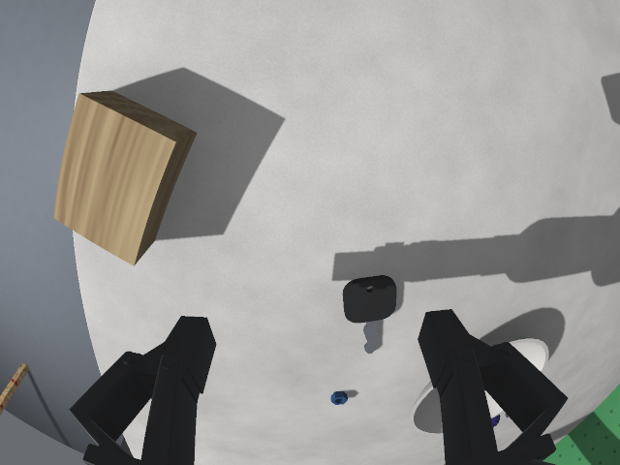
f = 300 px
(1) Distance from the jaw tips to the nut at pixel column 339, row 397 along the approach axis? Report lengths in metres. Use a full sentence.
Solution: The approach depth from the fingertips to the nut at pixel column 339, row 397 is about 0.029 metres.
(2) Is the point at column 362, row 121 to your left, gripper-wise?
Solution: no
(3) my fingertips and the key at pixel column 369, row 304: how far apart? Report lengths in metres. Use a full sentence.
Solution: The Euclidean distance from the gripper fingertips to the key at pixel column 369, row 304 is 0.049 metres.
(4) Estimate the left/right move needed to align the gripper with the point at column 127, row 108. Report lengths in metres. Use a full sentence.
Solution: Laterally, the point at column 127, row 108 lies away from the gripper tips by 0.068 metres left.
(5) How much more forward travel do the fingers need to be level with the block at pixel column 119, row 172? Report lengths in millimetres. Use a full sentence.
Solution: To be level with the block at pixel column 119, row 172, the gripper must still advance 17 millimetres.
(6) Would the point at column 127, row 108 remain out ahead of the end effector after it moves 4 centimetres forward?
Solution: no
